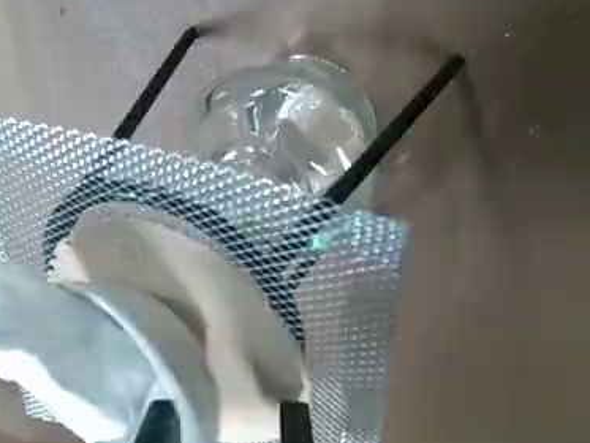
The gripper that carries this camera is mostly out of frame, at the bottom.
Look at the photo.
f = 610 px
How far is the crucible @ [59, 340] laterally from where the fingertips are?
left by 4.1 centimeters
